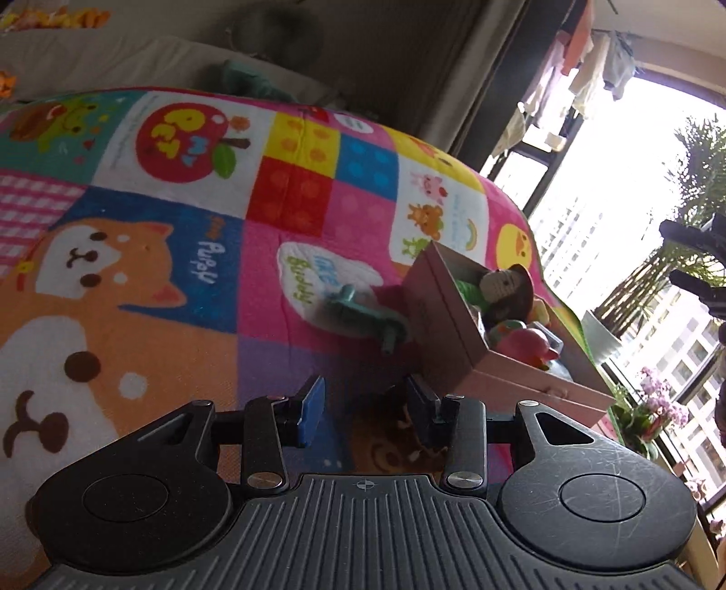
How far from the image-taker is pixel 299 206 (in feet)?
1.331

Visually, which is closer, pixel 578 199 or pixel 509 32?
pixel 509 32

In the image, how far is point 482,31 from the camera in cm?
68.3

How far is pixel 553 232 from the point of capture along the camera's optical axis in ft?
8.038

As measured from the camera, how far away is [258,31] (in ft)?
2.737

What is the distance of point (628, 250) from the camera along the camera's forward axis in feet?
5.934

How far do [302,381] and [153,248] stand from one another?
0.170 meters

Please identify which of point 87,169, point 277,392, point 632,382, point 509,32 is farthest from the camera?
point 632,382

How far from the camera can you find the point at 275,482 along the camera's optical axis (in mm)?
61

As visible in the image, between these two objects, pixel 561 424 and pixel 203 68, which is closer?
pixel 561 424

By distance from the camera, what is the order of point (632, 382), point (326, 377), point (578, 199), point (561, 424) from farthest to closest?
point (578, 199) → point (632, 382) → point (326, 377) → point (561, 424)

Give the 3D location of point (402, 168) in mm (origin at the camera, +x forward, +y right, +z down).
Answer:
(496, 61, -202)

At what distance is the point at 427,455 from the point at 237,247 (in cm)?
24.6

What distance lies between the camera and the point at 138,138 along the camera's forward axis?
30.7 centimetres

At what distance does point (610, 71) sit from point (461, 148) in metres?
1.423

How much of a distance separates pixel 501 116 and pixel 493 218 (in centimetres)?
71.2

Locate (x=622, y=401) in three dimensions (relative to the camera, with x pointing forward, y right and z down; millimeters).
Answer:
(1358, 1381, 545)

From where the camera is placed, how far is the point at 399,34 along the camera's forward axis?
3.373 ft

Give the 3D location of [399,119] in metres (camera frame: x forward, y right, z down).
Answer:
(0.983, 0.118, -0.582)

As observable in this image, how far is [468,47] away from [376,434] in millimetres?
972

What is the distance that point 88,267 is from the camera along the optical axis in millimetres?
190

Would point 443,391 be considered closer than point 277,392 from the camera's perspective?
No

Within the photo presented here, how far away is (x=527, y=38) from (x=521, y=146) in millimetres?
2298
